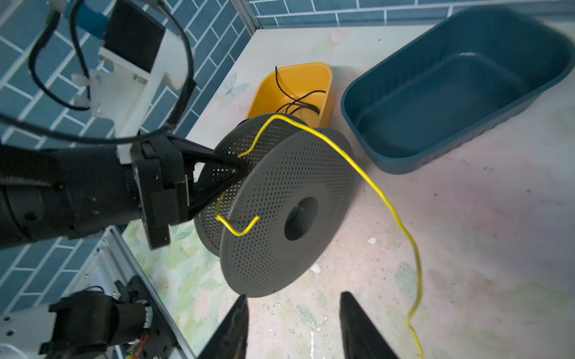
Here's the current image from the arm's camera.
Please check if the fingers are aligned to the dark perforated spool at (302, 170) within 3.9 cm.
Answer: Yes.
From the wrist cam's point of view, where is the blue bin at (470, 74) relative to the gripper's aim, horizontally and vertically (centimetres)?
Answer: Right 28.7 cm and up 9.5 cm.
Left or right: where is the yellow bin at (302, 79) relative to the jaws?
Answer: Right.
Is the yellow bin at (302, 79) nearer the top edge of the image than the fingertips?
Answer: Yes.
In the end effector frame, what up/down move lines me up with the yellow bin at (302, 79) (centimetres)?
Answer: Up 8.7 cm.
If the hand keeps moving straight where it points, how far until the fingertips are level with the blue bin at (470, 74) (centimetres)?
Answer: 29.9 cm.
